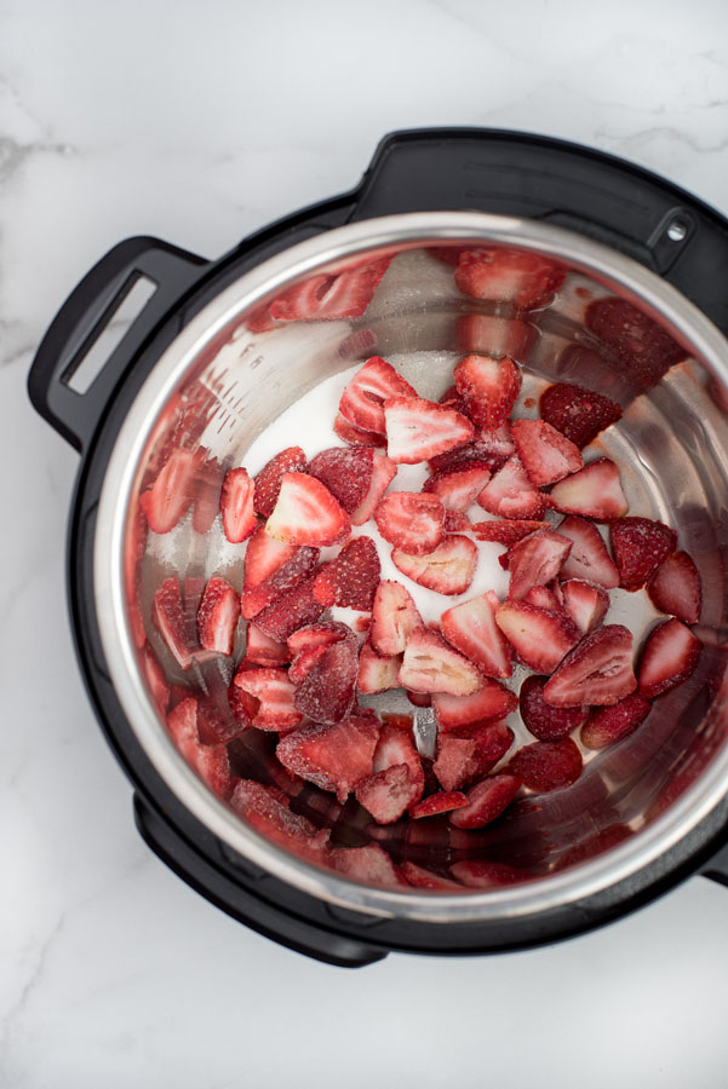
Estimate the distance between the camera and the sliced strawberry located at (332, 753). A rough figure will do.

50 cm.

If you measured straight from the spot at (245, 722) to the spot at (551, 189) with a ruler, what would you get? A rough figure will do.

23 cm.

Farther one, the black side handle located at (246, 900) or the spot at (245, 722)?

The spot at (245, 722).

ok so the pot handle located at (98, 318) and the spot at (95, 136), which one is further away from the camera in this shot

The spot at (95, 136).

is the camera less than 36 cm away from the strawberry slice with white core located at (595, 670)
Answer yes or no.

No.

